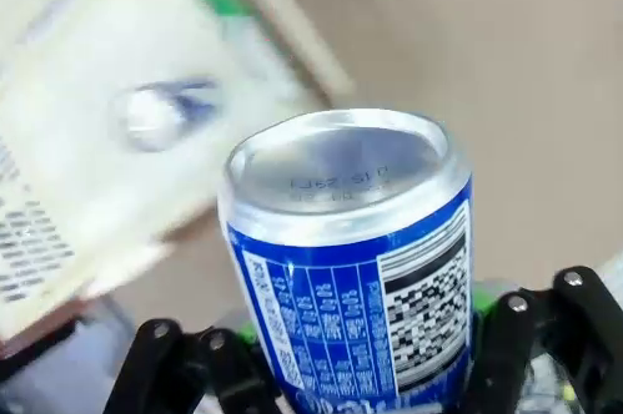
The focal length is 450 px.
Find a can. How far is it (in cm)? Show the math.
Location: (167, 110)
Endpoints: (161, 81), (181, 139)
Size in the image = sqrt((181 - 161)**2 + (139 - 81)**2) = 61 px
Actual size ~ 6.3 cm
Distance = focal length * actual size / size in the image = 450 * 6.3 / 61 = 46.5 cm
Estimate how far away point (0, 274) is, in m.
0.339
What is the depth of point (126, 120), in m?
0.447
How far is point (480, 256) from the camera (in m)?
0.475
